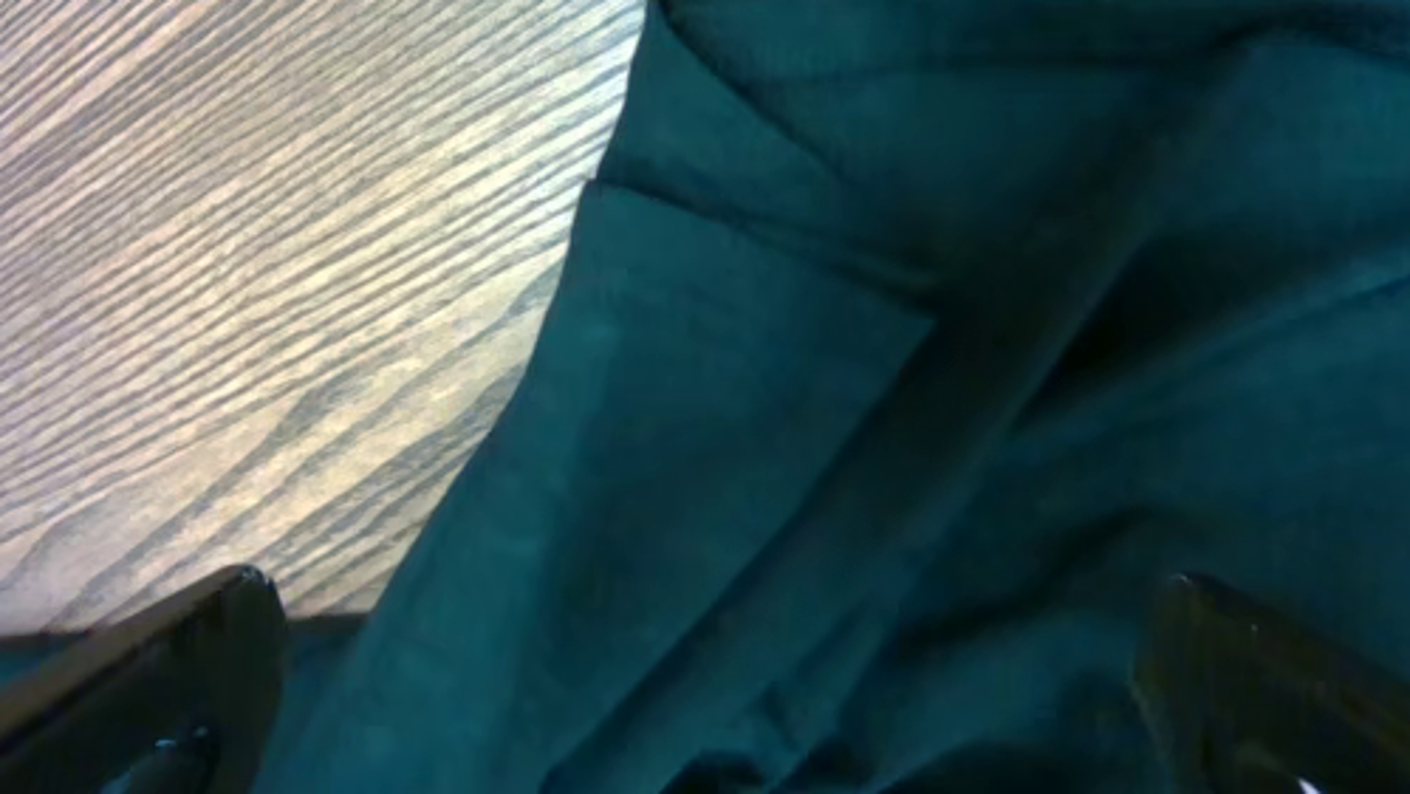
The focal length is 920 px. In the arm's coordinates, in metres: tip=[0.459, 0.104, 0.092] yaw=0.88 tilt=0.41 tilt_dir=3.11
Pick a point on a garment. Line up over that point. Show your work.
Garment: pixel (1092, 275)
Where the gripper would land: (834, 402)
Offset right in the image: about 0.048 m
Offset up in the image: about 0.028 m
Image right, in the arm's axes = (cos(yaw), sin(yaw)) = (cos(0.88), sin(0.88)) = (0.637, 0.771)
Image up, in the arm's axes = (-sin(yaw), cos(yaw)) = (-0.771, 0.637)
Move = offset right * image right + offset up * image up = 0.048 * (0.637, 0.771) + 0.028 * (-0.771, 0.637) = (0.009, 0.055) m
Target = tip + move = (0.459, 0.104) + (0.009, 0.055) = (0.468, 0.159) m
Length of the move = sqrt(0.009^2 + 0.055^2) = 0.056 m
Lined up before the move (within 0.02 m)? 0.056 >= 0.02, so no
